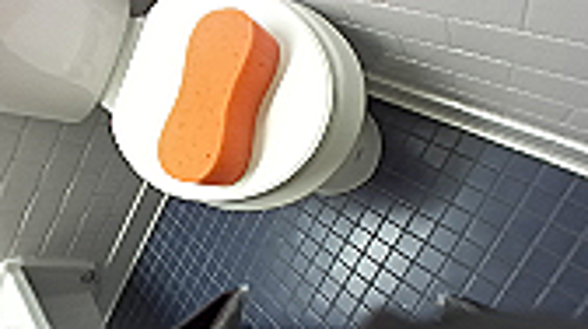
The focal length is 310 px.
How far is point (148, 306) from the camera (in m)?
1.135
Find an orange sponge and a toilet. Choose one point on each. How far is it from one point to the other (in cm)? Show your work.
Orange sponge: at (232, 50), depth: about 37.1 cm
Toilet: at (316, 124), depth: about 36.6 cm
Gap across the image: about 13.6 cm
Depth gap = 37.1 - 36.6 = 0.5 cm
Straight-line distance = sqrt(gap across the image^2 + depth gap^2) = sqrt(13.6^2 + 0.5^2) = 13.6 cm
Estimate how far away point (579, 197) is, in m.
0.573
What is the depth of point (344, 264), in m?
0.784
